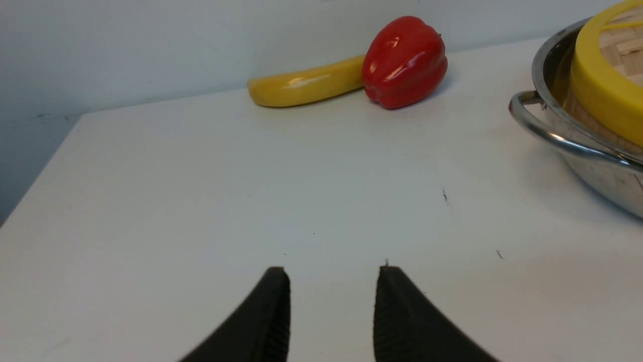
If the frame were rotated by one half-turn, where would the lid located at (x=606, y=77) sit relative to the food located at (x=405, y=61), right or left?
left
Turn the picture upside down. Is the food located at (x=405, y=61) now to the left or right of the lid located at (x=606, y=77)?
right
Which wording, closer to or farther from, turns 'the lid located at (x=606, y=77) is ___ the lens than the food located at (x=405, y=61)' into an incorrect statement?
farther from
